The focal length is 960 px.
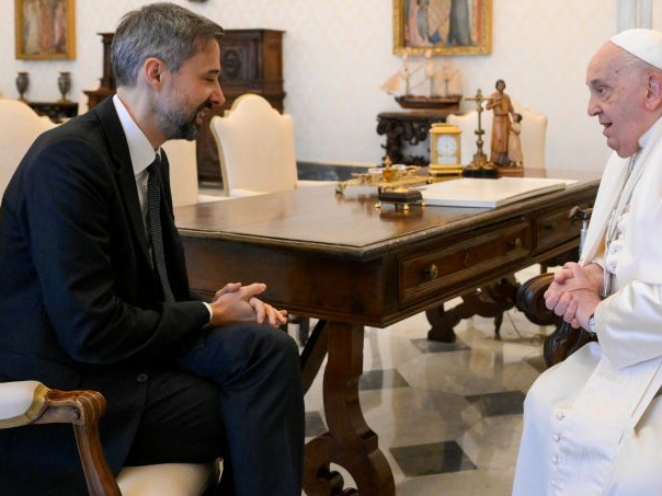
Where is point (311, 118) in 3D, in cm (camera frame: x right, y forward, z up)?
(-20, 1035, 139)

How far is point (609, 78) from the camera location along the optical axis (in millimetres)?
2280

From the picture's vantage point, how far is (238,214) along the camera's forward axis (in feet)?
10.9

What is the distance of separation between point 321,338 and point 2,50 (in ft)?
35.8

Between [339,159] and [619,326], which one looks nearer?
[619,326]

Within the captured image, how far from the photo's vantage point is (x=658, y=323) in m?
2.08

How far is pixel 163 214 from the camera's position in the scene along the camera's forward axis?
240cm

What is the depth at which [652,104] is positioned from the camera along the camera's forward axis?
227 centimetres

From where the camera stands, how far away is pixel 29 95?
12.8m

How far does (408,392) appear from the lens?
4.33m

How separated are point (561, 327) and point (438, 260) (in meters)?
0.52

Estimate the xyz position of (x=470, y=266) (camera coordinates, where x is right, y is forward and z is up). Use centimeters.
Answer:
(46, 318, -6)

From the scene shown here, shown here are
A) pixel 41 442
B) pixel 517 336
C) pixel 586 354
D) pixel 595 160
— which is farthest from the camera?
pixel 595 160

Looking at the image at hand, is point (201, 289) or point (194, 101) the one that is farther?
point (201, 289)

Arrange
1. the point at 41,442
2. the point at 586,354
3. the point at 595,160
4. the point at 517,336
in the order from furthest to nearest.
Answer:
1. the point at 595,160
2. the point at 517,336
3. the point at 586,354
4. the point at 41,442

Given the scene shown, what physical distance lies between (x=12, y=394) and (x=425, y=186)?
2.34m

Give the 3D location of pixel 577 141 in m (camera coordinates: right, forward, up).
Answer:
(2.31, 8.89, 1.00)

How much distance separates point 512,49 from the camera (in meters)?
9.01

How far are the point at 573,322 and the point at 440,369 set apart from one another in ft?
7.65

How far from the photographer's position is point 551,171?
4.98 metres

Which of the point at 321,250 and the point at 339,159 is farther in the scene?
the point at 339,159

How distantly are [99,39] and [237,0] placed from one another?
222cm

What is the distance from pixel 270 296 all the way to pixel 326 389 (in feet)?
1.06
